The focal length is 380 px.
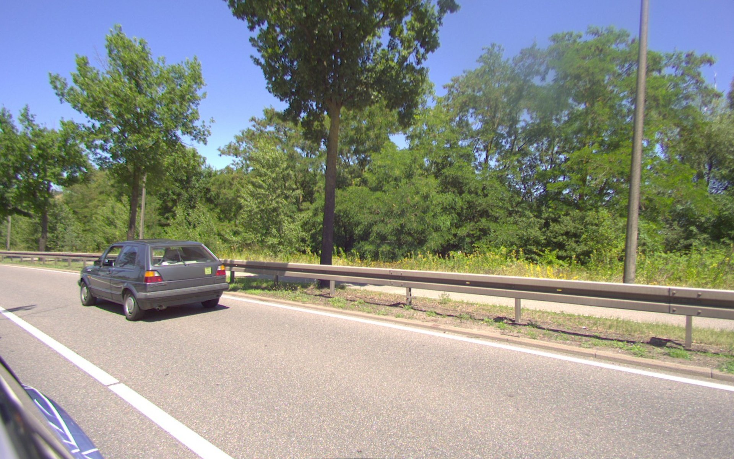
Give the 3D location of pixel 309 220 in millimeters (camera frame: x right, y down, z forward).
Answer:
(-3502, -498, 25606)

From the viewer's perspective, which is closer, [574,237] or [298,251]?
[574,237]

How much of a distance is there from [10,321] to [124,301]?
2133mm

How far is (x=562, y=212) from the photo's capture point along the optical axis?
16744 millimetres

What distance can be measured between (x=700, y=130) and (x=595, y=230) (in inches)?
338

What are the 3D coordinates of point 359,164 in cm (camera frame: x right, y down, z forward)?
(-16, -489, 3020)

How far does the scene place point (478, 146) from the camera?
24.6m

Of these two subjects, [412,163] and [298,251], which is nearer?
[412,163]

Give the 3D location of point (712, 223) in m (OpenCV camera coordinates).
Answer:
(15.09, -0.20, 16.38)

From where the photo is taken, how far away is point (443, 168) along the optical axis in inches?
797

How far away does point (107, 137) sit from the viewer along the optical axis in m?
15.3

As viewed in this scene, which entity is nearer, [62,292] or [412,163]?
[62,292]

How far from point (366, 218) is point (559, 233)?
8.52m

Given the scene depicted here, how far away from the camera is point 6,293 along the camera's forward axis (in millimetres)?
10470

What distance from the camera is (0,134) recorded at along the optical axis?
22.1 meters

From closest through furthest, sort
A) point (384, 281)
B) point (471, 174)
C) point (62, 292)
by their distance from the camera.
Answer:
point (384, 281) → point (62, 292) → point (471, 174)

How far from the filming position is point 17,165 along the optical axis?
22232mm

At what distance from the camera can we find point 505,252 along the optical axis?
1758 cm

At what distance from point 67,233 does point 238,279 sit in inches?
1537

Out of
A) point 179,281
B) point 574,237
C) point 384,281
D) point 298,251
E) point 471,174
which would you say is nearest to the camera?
point 179,281

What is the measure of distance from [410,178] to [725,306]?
16944 millimetres

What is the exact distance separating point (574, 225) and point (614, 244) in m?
3.56

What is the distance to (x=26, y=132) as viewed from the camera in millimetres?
23391
